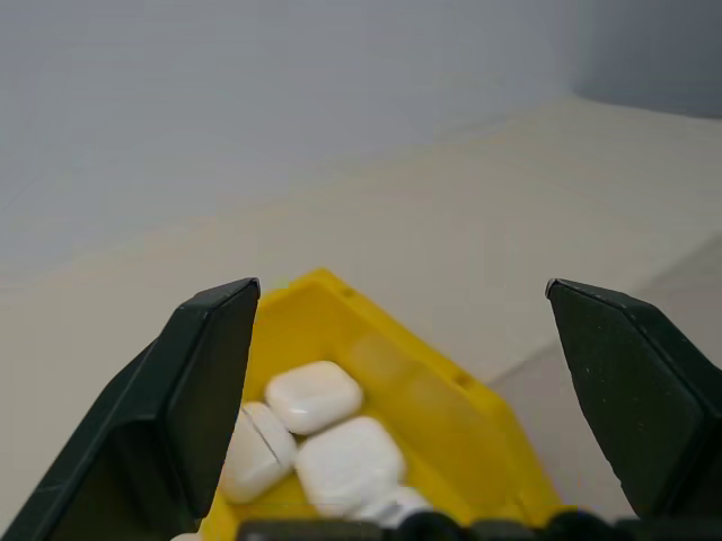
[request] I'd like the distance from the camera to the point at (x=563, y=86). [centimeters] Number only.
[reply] 76.7
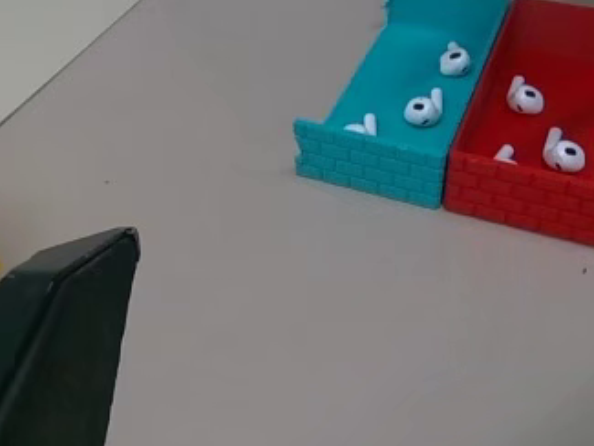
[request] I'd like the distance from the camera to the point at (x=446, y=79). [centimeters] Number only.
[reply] 38.4
